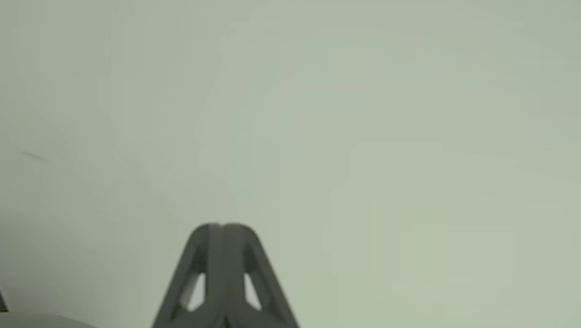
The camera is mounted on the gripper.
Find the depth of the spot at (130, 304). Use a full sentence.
Along the camera's viewing axis, the spot at (130, 304) is 964 mm out.
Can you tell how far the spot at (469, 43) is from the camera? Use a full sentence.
Relative to the camera, the spot at (469, 43) sits at a depth of 744 mm.
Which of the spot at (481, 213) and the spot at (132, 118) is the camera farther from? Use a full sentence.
Comparing the spot at (481, 213) with the spot at (132, 118), the object at greater depth is the spot at (481, 213).
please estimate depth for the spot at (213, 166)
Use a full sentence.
The spot at (213, 166) lies at roughly 820 mm from the camera.
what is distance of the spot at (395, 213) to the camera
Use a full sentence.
Along the camera's viewing axis, the spot at (395, 213) is 887 mm out.
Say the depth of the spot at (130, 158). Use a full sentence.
The depth of the spot at (130, 158) is 805 mm.
